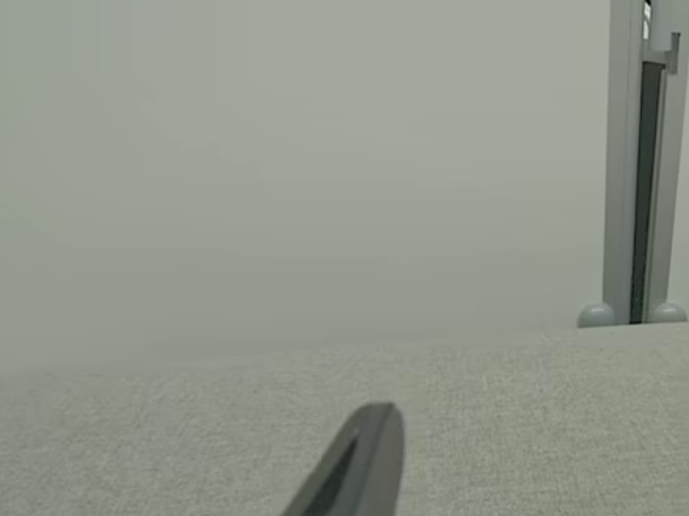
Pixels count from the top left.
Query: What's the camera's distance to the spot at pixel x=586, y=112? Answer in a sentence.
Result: I'd estimate 69.8 centimeters.
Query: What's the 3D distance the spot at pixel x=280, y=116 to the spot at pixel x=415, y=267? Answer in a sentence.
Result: It's about 17.9 centimeters.
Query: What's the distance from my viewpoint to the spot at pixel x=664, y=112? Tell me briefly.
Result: Close to 68.5 centimeters.
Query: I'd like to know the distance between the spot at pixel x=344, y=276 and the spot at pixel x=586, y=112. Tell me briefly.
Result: About 28.0 centimeters apart.
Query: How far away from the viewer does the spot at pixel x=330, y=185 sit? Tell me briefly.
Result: Estimated at 75.1 centimeters.
